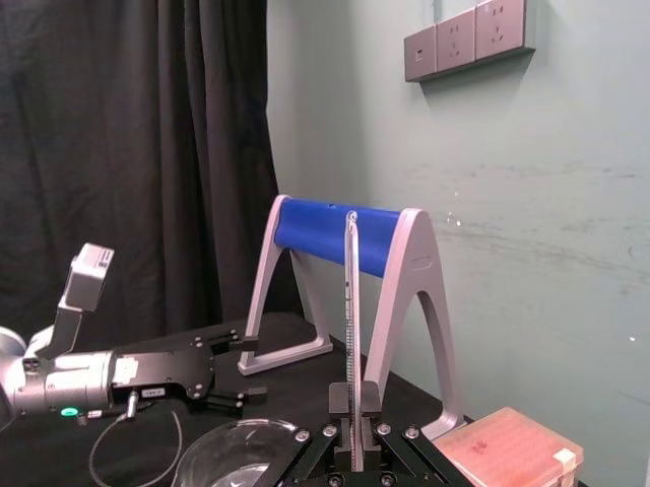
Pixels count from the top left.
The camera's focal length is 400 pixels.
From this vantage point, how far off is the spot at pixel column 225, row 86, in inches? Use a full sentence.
The spot at pixel column 225, row 86 lies at roughly 38.2 in from the camera.
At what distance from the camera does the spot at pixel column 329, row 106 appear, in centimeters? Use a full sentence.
The camera sees the spot at pixel column 329, row 106 at a depth of 110.8 cm.
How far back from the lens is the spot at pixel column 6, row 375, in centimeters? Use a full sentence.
The spot at pixel column 6, row 375 is at a depth of 35.2 cm.
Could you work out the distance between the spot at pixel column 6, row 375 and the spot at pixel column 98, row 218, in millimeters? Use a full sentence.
Measured in 3D, the distance from the spot at pixel column 6, row 375 to the spot at pixel column 98, row 218 is 893 mm.
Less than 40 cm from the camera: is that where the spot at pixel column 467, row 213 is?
no
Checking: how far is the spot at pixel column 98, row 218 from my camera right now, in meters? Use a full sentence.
Seen from the camera, the spot at pixel column 98, row 218 lies at a depth of 1.137 m.
